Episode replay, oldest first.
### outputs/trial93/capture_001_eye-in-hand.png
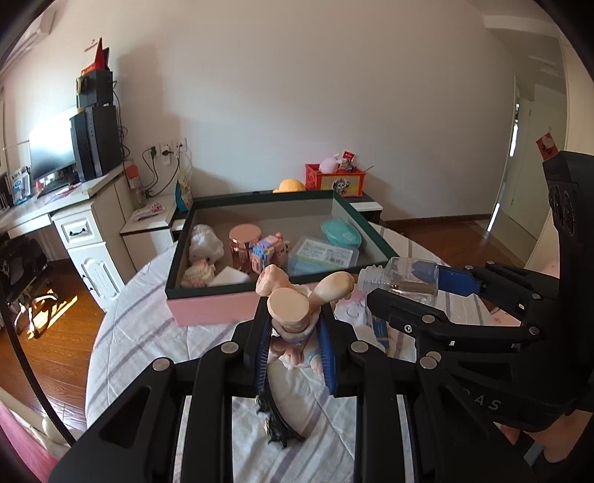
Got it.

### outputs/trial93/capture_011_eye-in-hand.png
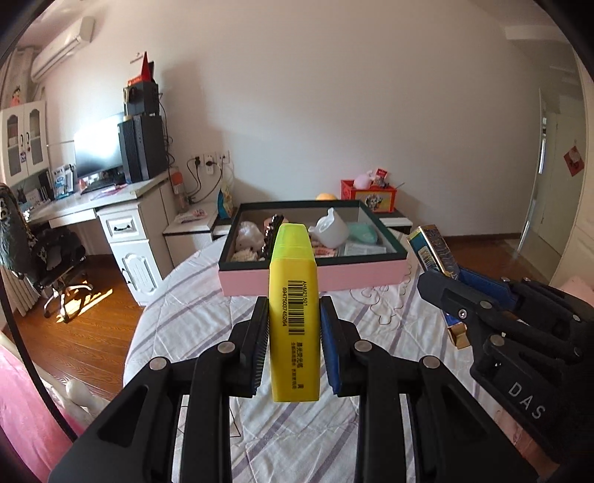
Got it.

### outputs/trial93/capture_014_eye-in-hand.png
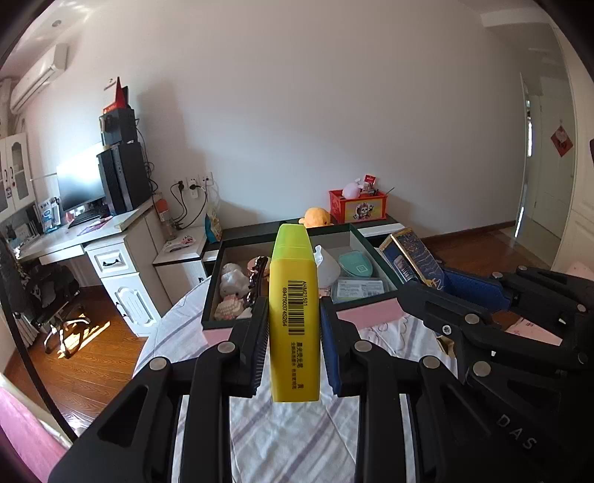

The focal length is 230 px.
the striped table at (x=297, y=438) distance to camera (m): 0.17
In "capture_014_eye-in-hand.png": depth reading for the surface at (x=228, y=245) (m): 0.47
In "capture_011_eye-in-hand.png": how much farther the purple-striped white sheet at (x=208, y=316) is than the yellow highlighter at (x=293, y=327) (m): 0.19
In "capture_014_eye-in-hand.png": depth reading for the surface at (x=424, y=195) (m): 1.62
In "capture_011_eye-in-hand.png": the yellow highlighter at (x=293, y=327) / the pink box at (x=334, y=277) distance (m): 0.23
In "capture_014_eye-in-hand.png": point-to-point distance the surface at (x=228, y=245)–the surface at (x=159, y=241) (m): 1.00
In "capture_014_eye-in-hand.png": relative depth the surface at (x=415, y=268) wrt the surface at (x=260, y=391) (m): -0.12
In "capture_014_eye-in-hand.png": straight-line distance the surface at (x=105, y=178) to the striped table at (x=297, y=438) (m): 1.33
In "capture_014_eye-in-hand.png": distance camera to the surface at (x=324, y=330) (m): 0.09
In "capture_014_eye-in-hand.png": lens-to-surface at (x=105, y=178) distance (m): 0.88
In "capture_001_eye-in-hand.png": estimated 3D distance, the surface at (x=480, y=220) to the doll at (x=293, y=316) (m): 3.38
